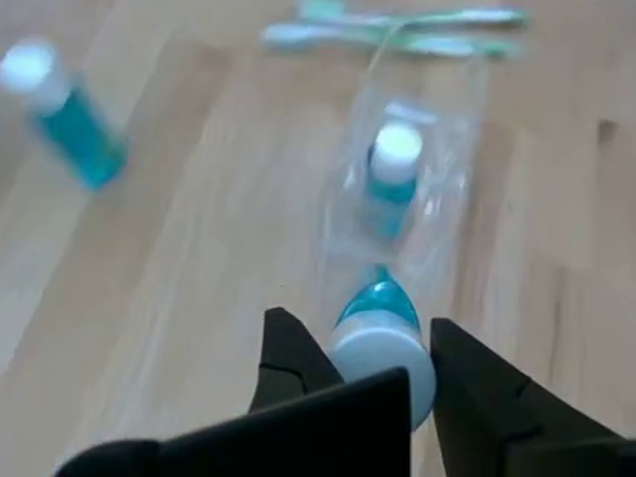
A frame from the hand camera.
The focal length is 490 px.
**Question:** The bottle at <33, 76> — how wide is it in reality in cm? Round it. Number only.
**Answer:** 3

**Question:** For this photo, is the white cap at <377, 344> or the bottle at <33, 76> closer to the camera?
**Answer:** white cap

**Question:** If you measured the bottle at <33, 76> with a tape, what would you get along its longest side in cm? Round it. Number only.
**Answer:** 9

**Question:** Distance between the white cap at <377, 344> and the bottle at <33, 76> please
I need it in cm. Round it. Number only.
**Answer:** 23

